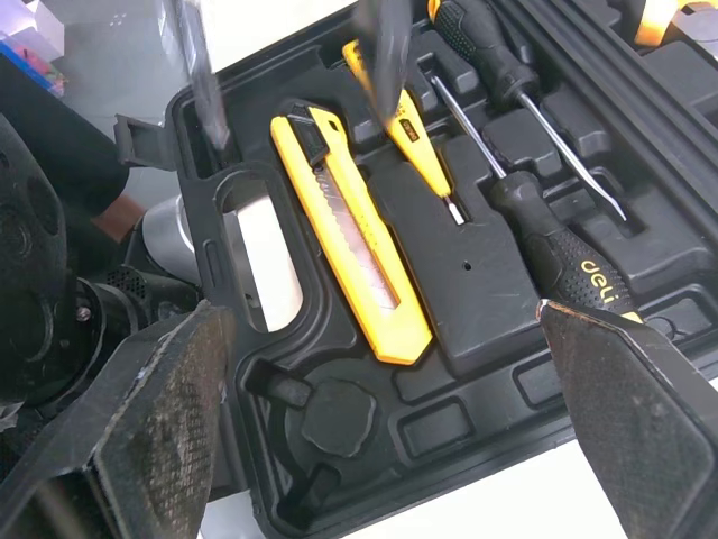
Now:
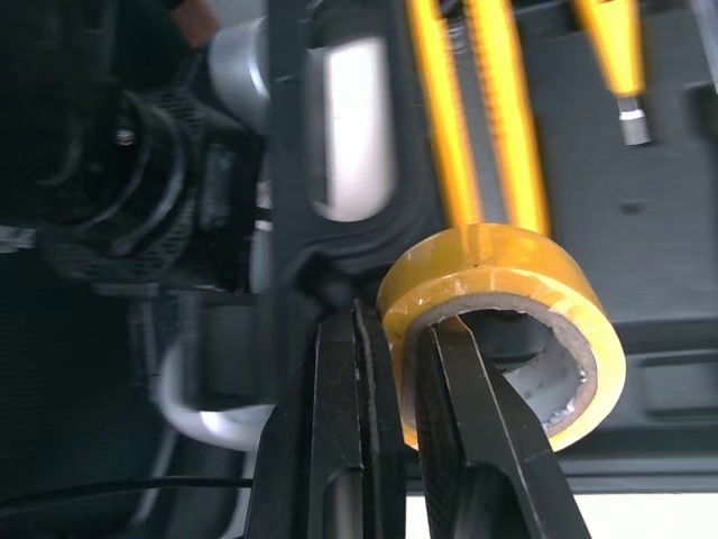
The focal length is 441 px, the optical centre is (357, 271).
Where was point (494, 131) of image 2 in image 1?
[364, 240]
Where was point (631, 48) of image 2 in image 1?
[436, 166]
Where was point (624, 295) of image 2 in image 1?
[480, 326]
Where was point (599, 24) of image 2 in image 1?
[414, 155]
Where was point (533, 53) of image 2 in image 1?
[377, 182]
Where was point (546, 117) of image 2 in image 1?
[396, 222]
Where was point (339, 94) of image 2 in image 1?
[252, 241]
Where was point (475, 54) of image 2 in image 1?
[339, 192]
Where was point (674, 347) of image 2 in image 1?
[524, 352]
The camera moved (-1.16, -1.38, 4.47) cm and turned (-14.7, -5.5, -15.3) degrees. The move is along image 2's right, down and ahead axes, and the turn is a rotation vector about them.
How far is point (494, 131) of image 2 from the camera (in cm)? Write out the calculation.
Match in image 1: (364, 240)
Lens distortion: small
Without the rotation = (364, 240) rotated by (14.7, 5.5, 15.3) degrees = (432, 131)
Shift in x = 432 − 494 = -62 px
Pixels from centre = 432 − 357 = 75 px
Depth = (focal length × move right − pixels from centre × move ahead) ÷ shift = (441 × (-1.16) − 75 × 4.47) ÷ (-62) = (-511.56 − 335.25) ÷ (-62) = -846.81 ÷ (-62) = 13.7 cm
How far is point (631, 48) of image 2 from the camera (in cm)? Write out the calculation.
Match in image 1: (436, 166)
Lens distortion: small
Without the rotation = (436, 166) rotated by (14.7, 5.5, 15.3) degrees = (535, 67)
Shift in x = 535 − 631 = -96 px
Pixels from centre = 535 − 357 = 178 px
Depth = (focal length × move right − pixels from centre × move ahead) ÷ shift = (441 × (-1.16) − 178 × 4.47) ÷ (-96) = (-511.56 − 795.66) ÷ (-96) = -1307.22 ÷ (-96) = 13.6 cm
